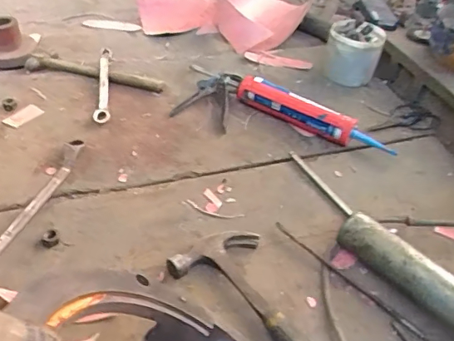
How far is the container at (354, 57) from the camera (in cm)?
112.7
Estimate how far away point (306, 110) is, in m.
0.917
